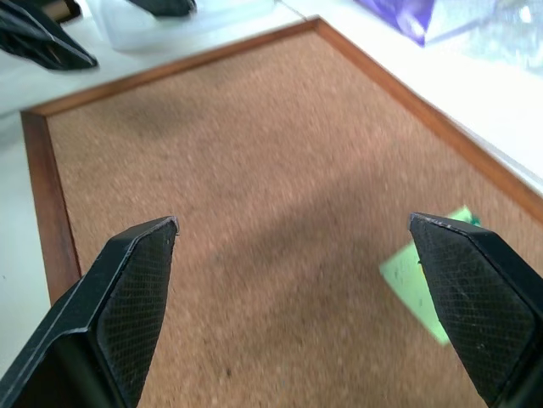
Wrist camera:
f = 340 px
point 342,334 depth from viewpoint (m):
0.165
point 40,164 farther than point 77,263 by (m):
0.044
point 356,185 depth value (m):
0.215
farther one between point 129,95 and point 377,241:
point 129,95
lens-to-point 135,24 distance (m):
0.351
